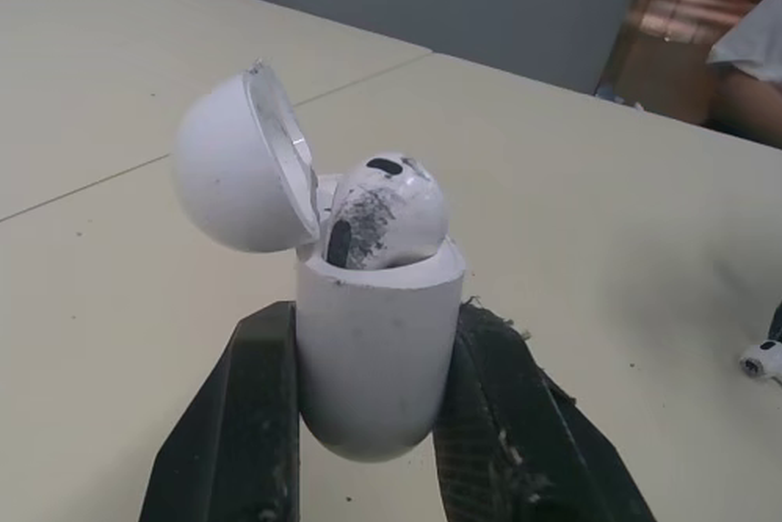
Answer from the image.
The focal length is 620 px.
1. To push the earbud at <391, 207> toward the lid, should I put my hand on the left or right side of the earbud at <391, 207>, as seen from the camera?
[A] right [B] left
[A] right
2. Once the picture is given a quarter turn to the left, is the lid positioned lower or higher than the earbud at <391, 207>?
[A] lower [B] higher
[A] lower
